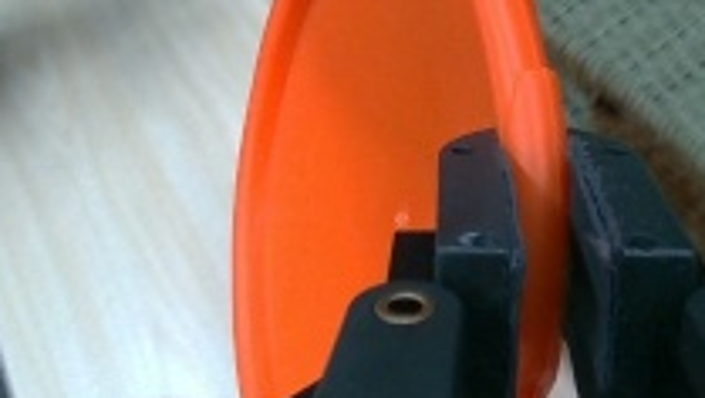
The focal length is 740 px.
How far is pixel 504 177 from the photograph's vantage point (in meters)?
0.087

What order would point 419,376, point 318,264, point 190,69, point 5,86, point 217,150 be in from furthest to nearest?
point 5,86 > point 190,69 > point 217,150 > point 318,264 > point 419,376

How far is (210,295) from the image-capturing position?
362 millimetres

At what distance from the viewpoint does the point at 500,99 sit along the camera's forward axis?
0.094m

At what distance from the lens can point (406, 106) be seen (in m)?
0.190

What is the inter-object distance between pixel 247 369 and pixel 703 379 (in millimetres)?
198

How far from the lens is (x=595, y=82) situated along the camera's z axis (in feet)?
0.721

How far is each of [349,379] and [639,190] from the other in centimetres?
4.2

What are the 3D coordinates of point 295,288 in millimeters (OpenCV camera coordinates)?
(-17, 28, 238)

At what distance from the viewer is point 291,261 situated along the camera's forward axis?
241mm

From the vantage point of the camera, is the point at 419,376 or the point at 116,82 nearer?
the point at 419,376

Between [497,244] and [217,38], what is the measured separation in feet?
1.305

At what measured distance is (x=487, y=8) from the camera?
0.100 metres

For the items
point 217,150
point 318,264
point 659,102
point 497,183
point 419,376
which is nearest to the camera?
point 419,376

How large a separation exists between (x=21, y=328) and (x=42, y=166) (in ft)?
0.320

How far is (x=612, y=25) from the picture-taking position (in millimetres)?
357

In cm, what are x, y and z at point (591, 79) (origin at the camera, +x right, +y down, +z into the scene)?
(7.5, -3.7, 22.1)

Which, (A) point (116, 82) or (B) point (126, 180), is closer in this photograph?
(B) point (126, 180)

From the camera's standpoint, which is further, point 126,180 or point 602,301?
point 126,180

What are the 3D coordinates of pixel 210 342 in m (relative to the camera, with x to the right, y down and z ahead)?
(-0.062, 0.064, 0.349)

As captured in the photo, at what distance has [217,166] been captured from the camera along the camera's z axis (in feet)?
1.308

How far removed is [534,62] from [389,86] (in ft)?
0.348

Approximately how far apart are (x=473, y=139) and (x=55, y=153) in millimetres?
389
